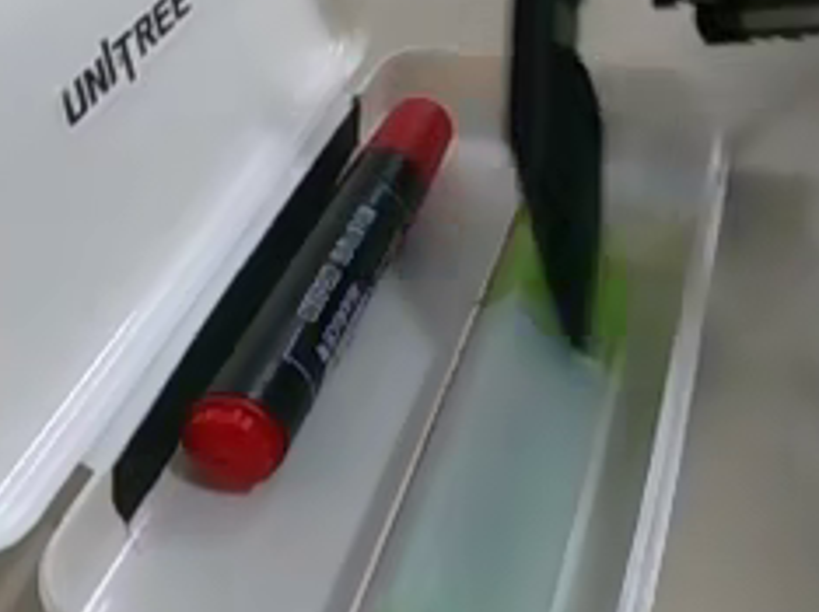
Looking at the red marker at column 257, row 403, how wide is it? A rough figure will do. 15 millimeters.
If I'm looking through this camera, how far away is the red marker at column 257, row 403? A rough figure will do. 214 millimeters.
